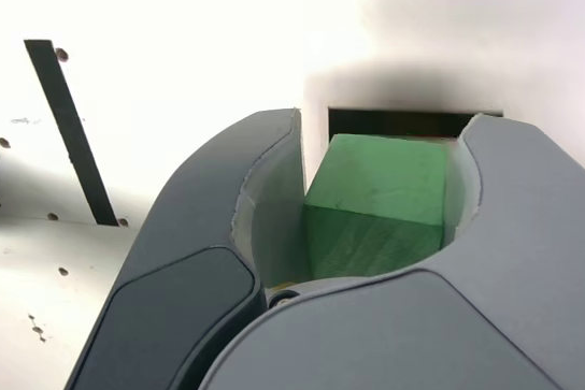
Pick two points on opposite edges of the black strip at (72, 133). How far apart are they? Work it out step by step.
Actual size ≈ 14.7 cm
Opposite edges: (36, 40), (109, 224)
Apparent size = √((109 - 36)² + (224 - 40)²) = 198 px
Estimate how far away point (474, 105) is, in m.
0.231
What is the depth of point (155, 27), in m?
0.241
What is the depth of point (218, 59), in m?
0.244
